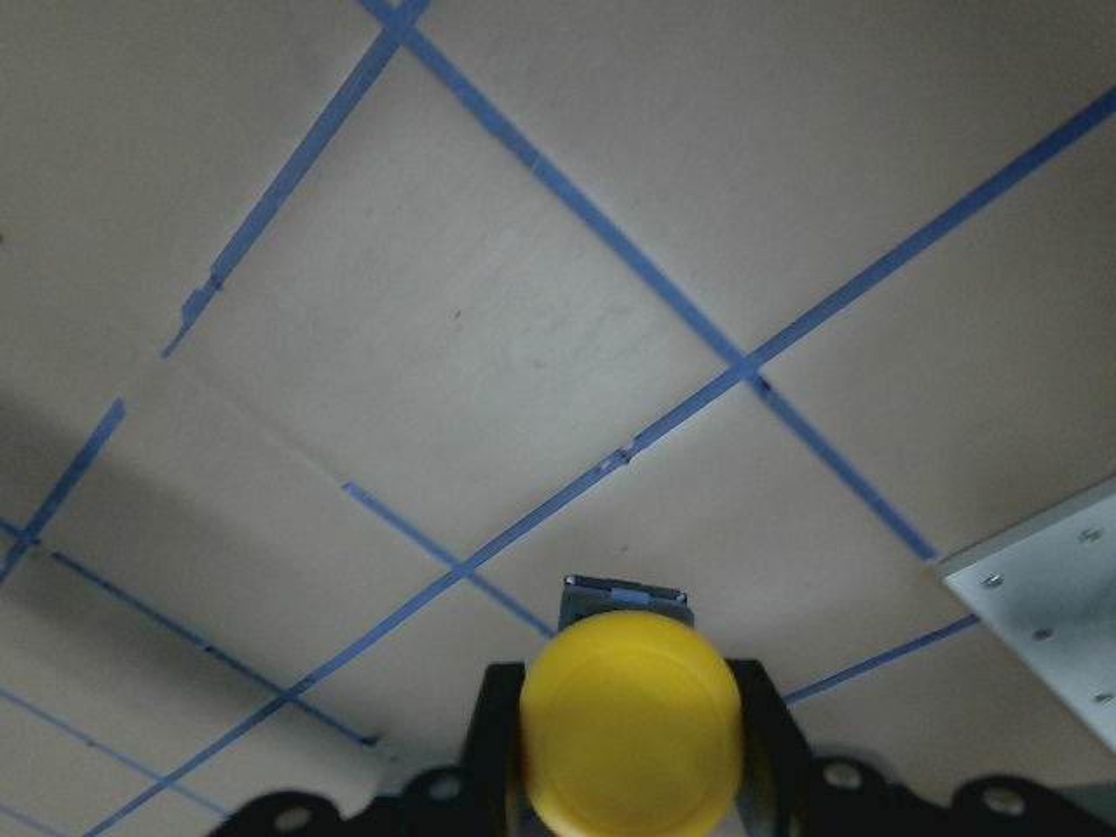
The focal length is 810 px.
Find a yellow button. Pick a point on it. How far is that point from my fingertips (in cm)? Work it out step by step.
Where the fingertips would meet: pixel (621, 710), depth ≈ 16.0 cm
Yellow button: pixel (630, 701), depth ≈ 14.0 cm
Ahead = object depth − fingertip depth = 14.0 − 16.0 = -2.0 cm
Right of the fingertips ≈ 0.0 cm
Down from the fingertips ≈ -0.9 cm
Total distance = √(ahead² + right² + down²) = √((-2.0)² + 0.0² + (-0.9)²) = 2.2 cm
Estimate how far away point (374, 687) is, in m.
0.669
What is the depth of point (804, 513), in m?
0.501
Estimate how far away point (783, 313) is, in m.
0.421
